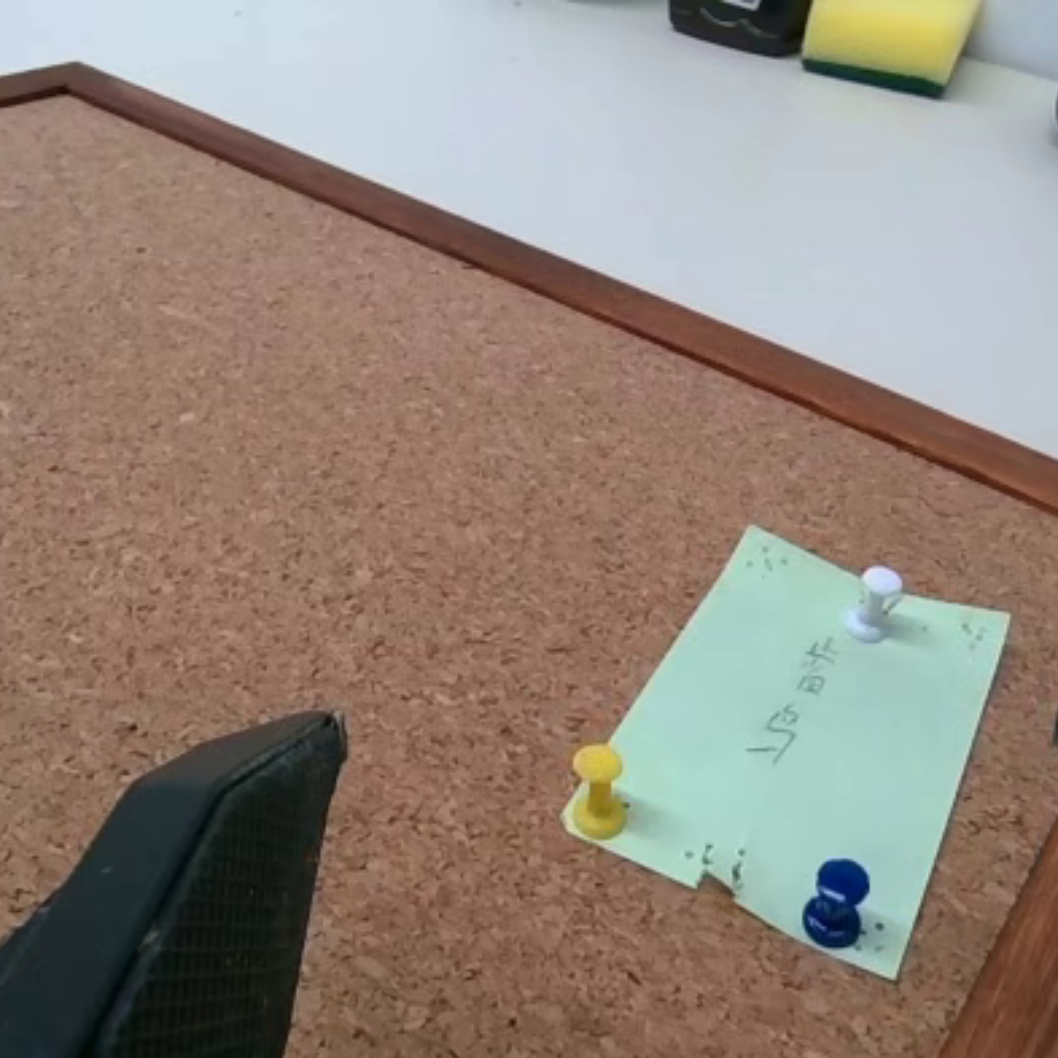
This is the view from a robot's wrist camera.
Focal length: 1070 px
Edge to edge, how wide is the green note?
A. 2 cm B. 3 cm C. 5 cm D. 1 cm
C.

